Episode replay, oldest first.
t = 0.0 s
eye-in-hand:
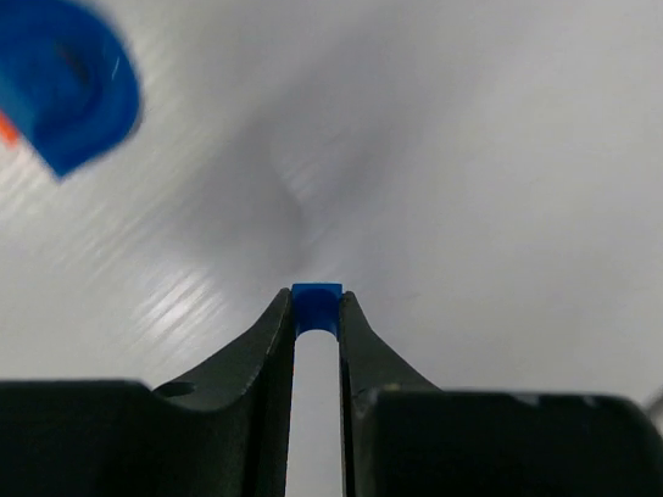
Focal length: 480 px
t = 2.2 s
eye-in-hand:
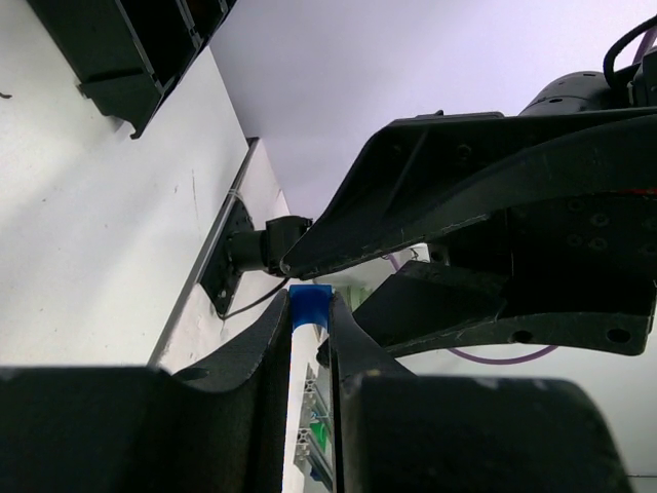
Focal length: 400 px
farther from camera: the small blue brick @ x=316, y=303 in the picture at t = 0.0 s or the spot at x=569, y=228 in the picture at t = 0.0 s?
The spot at x=569, y=228 in the picture at t = 0.0 s.
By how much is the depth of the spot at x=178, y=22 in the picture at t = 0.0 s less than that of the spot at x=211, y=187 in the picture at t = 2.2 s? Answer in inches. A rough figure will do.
18 inches.
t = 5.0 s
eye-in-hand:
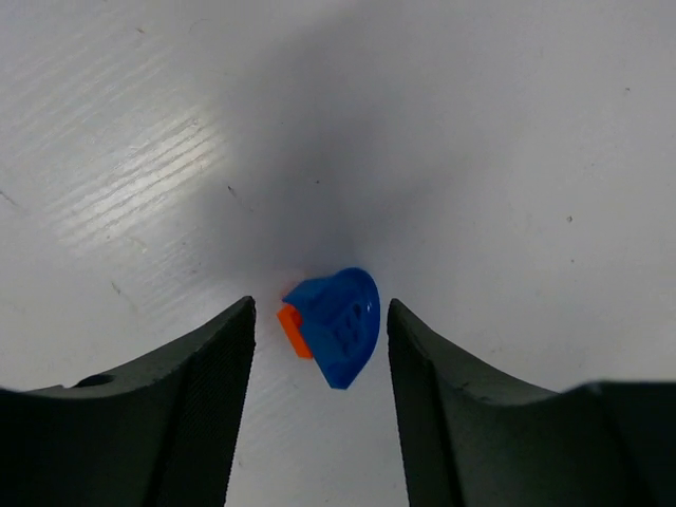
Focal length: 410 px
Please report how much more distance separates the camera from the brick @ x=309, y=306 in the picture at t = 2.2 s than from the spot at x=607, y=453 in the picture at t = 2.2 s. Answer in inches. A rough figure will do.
Roughly 4 inches.
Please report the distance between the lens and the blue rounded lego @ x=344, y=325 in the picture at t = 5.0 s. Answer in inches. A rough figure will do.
Roughly 7 inches.
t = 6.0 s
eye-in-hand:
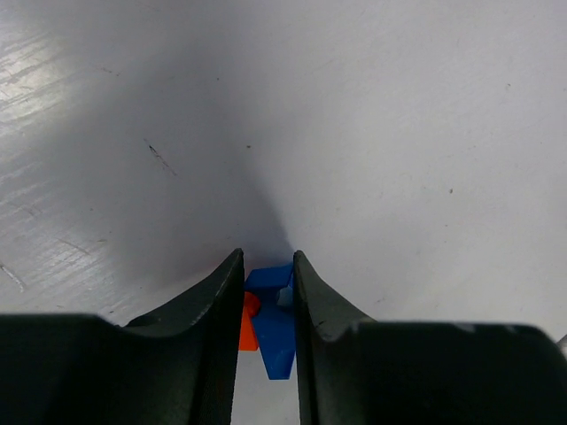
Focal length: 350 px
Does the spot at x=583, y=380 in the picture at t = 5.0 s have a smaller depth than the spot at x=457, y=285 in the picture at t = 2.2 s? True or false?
False.
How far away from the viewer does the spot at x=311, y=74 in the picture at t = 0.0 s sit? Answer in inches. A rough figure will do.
Roughly 7 inches.
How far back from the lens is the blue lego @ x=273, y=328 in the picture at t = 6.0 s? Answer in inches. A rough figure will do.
Roughly 5 inches.
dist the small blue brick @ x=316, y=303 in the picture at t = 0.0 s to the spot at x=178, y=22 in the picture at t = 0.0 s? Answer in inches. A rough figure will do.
Roughly 4 inches.
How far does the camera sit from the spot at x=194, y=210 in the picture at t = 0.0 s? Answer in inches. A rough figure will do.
Roughly 7 inches.
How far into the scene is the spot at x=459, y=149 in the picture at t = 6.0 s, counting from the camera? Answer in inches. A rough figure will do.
Roughly 7 inches.
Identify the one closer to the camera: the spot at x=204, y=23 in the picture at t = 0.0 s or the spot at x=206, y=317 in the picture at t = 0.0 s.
The spot at x=204, y=23 in the picture at t = 0.0 s.
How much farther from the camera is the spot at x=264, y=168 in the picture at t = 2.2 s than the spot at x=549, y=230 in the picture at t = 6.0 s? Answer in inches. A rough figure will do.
22 inches.
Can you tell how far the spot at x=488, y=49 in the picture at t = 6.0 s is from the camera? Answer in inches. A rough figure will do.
Roughly 7 inches.
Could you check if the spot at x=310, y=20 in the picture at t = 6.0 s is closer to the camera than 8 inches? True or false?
True.
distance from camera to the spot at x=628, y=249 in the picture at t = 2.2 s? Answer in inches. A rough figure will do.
Roughly 6 inches.
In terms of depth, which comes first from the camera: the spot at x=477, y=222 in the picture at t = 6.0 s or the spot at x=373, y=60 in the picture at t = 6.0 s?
The spot at x=373, y=60 in the picture at t = 6.0 s.
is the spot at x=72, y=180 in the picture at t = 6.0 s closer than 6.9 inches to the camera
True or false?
True.
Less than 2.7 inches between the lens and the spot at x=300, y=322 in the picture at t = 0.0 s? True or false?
False.
